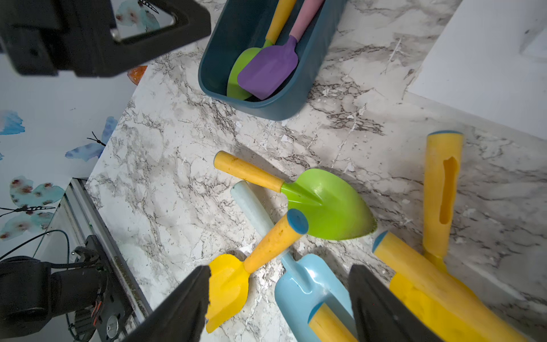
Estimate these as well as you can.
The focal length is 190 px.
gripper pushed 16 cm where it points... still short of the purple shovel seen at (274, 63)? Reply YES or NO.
YES

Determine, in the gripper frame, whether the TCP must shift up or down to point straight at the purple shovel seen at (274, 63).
up

